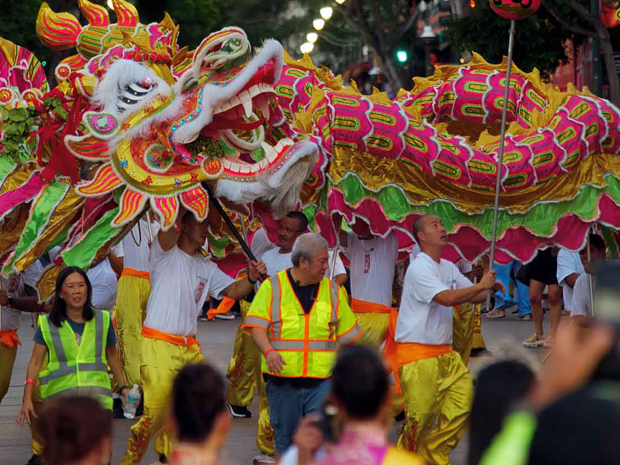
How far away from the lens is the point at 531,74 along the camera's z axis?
23.2 meters

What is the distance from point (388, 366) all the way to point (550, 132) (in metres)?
2.16

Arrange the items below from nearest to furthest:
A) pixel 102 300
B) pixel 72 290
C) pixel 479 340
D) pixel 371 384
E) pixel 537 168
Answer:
pixel 371 384 < pixel 72 290 < pixel 537 168 < pixel 102 300 < pixel 479 340

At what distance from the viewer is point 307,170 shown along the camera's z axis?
62.6 feet

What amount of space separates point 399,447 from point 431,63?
43978 mm

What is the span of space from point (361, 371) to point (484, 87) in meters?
13.6

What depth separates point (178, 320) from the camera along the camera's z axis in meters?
18.1

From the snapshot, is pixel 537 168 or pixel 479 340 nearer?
pixel 537 168

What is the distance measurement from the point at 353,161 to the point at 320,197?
1.11 feet

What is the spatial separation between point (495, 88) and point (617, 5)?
101 feet

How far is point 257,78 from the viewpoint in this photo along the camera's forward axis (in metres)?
18.4

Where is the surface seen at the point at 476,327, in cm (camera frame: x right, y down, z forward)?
(146, 83, 2655)

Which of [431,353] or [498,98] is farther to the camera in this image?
[498,98]

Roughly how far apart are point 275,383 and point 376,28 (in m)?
59.6

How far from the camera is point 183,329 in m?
18.1

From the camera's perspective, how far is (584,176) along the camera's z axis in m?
21.0

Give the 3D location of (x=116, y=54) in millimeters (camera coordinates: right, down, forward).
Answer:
(-1245, -1141, 19500)

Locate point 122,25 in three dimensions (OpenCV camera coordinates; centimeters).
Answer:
(-124, -137, 2008)

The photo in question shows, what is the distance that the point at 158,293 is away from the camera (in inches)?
717

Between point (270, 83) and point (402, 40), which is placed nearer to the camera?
point (270, 83)

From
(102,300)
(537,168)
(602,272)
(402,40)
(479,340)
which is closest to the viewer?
(602,272)

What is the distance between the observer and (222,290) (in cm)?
2003

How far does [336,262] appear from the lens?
21598 millimetres
